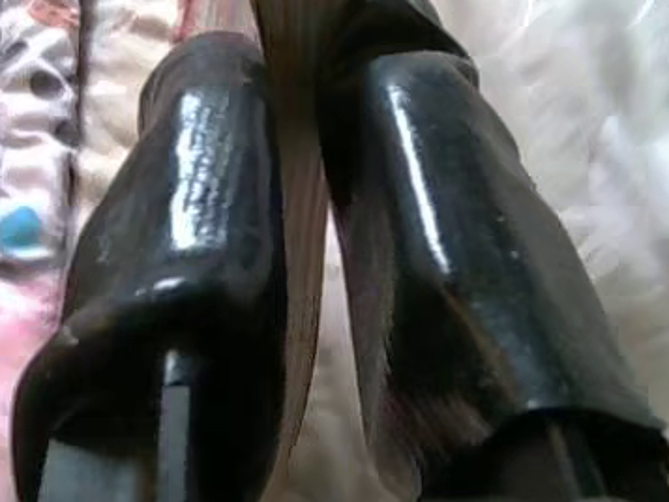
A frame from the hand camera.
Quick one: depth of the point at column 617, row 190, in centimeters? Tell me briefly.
The point at column 617, row 190 lies at roughly 22 centimeters from the camera.

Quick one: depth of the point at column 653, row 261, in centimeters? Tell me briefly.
The point at column 653, row 261 lies at roughly 21 centimeters from the camera.

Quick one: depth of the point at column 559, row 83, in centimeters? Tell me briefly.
The point at column 559, row 83 lies at roughly 24 centimeters from the camera.

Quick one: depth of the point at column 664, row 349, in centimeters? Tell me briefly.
The point at column 664, row 349 lies at roughly 20 centimeters from the camera.

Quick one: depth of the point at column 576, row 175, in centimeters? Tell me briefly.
The point at column 576, row 175 lies at roughly 23 centimeters from the camera.

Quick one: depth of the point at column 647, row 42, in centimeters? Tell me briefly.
The point at column 647, row 42 lies at roughly 23 centimeters from the camera.

